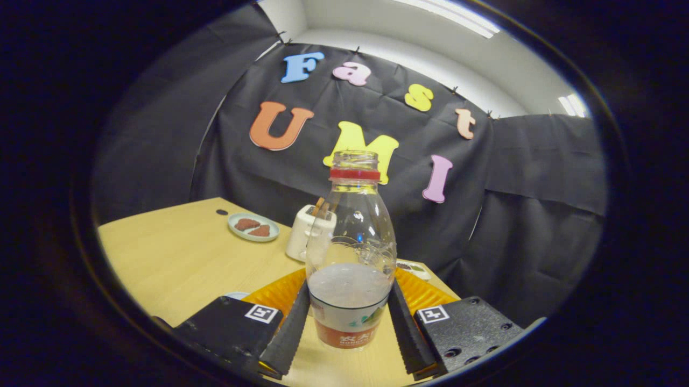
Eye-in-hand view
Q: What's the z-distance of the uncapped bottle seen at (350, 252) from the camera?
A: That's 9.2 centimetres.
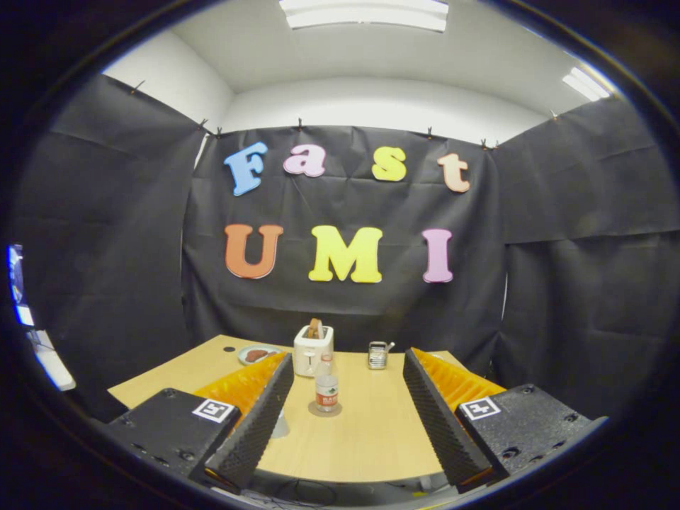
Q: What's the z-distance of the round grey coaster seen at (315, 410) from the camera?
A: That's 50.3 centimetres.
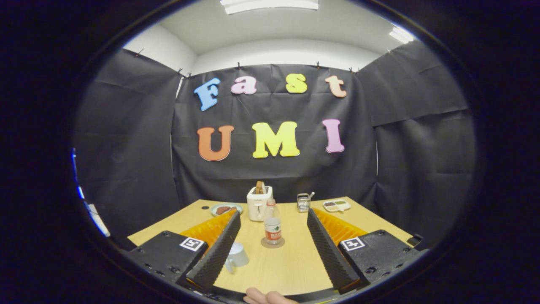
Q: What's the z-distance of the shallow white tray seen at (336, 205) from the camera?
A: That's 72.2 centimetres.
